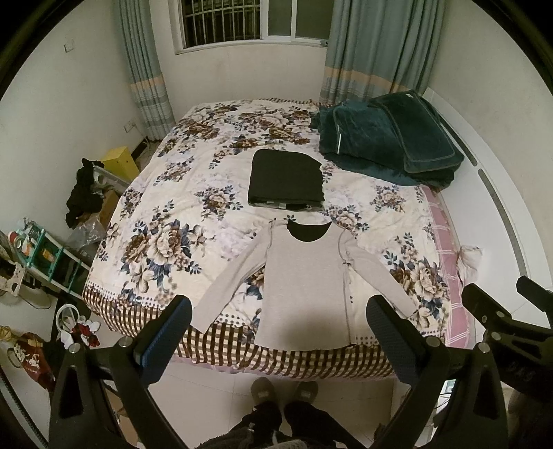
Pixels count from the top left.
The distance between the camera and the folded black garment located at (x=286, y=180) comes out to 82.4 cm.
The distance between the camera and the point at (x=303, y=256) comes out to 78.2 cm.
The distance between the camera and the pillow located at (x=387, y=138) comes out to 92.8 cm.
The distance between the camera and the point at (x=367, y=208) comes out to 91.0 cm.
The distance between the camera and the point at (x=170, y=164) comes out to 105.1 cm.
